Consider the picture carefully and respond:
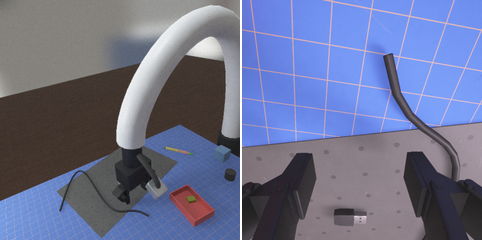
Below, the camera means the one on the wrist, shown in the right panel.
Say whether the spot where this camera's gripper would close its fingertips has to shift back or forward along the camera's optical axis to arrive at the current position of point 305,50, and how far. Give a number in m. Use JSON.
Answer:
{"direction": "back", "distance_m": 0.018}

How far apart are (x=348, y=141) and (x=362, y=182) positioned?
0.04m

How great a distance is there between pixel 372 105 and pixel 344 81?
0.078 feet

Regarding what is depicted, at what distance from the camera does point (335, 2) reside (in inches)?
3.25

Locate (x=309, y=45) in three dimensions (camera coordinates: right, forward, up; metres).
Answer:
(-0.029, 0.092, 0.042)

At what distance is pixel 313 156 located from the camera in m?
0.13

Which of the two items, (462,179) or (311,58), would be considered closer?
(311,58)

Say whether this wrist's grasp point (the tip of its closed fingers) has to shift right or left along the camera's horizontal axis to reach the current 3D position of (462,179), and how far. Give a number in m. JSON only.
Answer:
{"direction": "right", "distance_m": 0.086}

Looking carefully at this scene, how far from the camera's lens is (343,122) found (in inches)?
4.52

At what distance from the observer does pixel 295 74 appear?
9.9 centimetres

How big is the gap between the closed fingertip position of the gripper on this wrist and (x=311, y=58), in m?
0.07

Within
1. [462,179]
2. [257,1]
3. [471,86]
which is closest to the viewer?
[257,1]

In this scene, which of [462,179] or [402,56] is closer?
[402,56]

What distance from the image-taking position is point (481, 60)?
9.6 centimetres

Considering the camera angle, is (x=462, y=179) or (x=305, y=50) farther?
(x=462, y=179)

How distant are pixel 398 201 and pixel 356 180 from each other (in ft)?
0.16

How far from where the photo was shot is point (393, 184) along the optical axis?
142mm

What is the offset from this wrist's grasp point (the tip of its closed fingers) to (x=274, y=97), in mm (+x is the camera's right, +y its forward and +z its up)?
(-55, -5, 45)

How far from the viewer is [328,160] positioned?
12.9 centimetres

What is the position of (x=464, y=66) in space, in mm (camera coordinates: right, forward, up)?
(61, 97, 32)

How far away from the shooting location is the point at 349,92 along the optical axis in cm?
10.5

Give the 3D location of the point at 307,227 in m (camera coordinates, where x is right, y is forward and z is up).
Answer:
(-0.057, 0.172, -0.112)

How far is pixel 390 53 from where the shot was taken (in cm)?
9.4

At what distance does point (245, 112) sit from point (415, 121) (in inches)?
4.45

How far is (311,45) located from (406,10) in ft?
0.18

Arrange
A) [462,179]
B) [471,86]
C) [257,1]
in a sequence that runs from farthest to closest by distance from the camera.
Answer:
[462,179]
[471,86]
[257,1]
